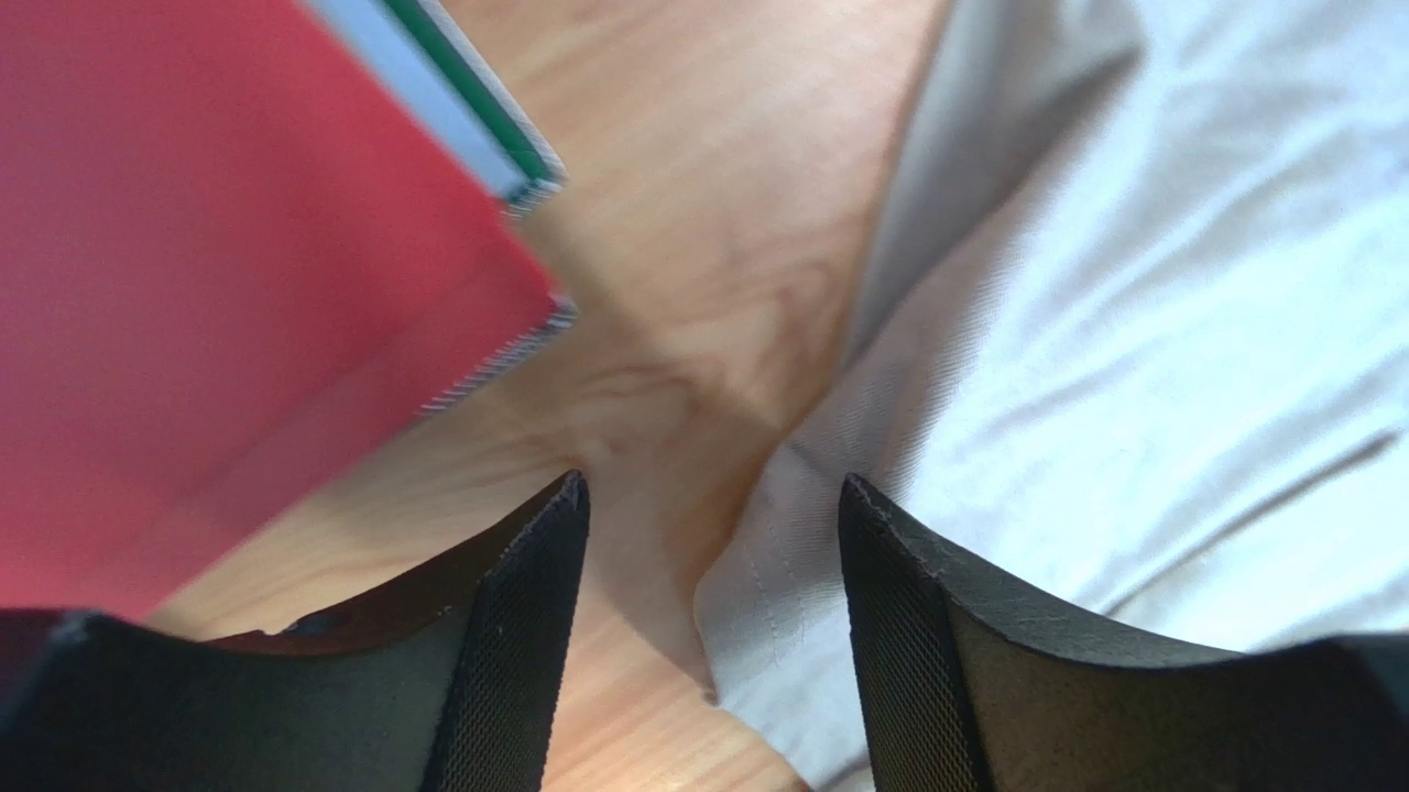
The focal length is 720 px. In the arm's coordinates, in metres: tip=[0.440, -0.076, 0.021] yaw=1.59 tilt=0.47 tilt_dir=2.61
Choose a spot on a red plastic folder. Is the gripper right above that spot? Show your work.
Red plastic folder: at (266, 271)
Spot straight below the gripper: (699, 467)
Error right in the picture: about -0.061 m
Error up in the picture: about 0.061 m
Picture right, in the arm's axes = (cos(yaw), sin(yaw)) = (cos(1.59), sin(1.59)) = (-0.019, 1.000)
Picture up, in the arm's axes = (-sin(yaw), cos(yaw)) = (-1.000, -0.019)
Move = error right * picture right + error up * picture up = -0.061 * (-0.019, 1.000) + 0.061 * (-1.000, -0.019) = (-0.060, -0.062) m
Target = tip + move = (0.440, -0.076) + (-0.060, -0.062) = (0.380, -0.138) m
Distance to move = sqrt((-0.060)^2 + (-0.062)^2) = 0.086 m
Lined up (within 0.02 m)? 0.086 >= 0.02, so no
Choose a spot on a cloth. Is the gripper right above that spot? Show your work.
Cloth: at (1117, 399)
Spot straight below the gripper: (699, 467)
Error right in the picture: about 0.111 m
Error up in the picture: about 0.003 m
Picture right, in the arm's axes = (cos(yaw), sin(yaw)) = (cos(1.59), sin(1.59)) = (-0.019, 1.000)
Picture up, in the arm's axes = (-sin(yaw), cos(yaw)) = (-1.000, -0.019)
Move = error right * picture right + error up * picture up = 0.111 * (-0.019, 1.000) + 0.003 * (-1.000, -0.019) = (-0.005, 0.111) m
Target = tip + move = (0.440, -0.076) + (-0.005, 0.111) = (0.435, 0.035) m
Distance to move = sqrt((-0.005)^2 + 0.111^2) = 0.111 m
Lined up (within 0.02 m)? 0.111 >= 0.02, so no
